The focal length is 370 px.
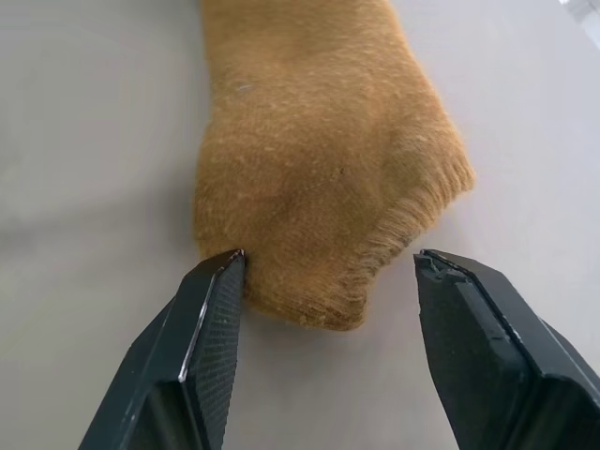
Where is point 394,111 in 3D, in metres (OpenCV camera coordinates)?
(0.030, -0.034, 0.109)

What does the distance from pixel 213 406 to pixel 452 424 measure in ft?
0.158

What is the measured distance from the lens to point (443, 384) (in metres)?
0.078

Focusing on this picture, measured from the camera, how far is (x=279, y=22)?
12.7cm

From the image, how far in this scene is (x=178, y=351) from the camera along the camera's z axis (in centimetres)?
6.2

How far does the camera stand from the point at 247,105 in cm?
11.1

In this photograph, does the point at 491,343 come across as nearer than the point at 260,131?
Yes

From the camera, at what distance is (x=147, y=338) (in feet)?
0.214

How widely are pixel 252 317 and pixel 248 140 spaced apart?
5.1 cm

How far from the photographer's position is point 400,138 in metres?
0.106

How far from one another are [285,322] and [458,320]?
1.97 inches

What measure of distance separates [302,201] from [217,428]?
5.9 cm

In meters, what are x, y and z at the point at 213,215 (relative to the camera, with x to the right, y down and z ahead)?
(-0.023, -0.003, 0.104)

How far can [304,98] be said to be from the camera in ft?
0.358

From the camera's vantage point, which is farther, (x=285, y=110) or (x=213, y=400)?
(x=285, y=110)

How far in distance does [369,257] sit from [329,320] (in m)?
0.020

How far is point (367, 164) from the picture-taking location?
10.4 centimetres

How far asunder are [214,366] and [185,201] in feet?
0.202

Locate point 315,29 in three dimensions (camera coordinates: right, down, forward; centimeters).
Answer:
(0.7, -6.6, 12.3)

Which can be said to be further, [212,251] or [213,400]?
[212,251]

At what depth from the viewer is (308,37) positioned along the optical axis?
0.401 feet
